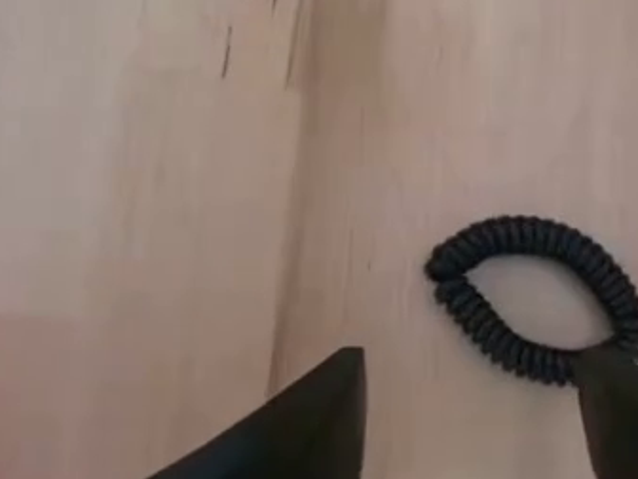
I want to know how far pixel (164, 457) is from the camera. 15.4 cm
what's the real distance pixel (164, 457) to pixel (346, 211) 7.5 cm
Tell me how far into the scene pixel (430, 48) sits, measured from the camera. 16.7 cm
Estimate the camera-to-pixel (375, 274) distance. 15.9 cm
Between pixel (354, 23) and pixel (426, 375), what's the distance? 9.5 cm
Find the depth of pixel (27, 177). 16.4 cm
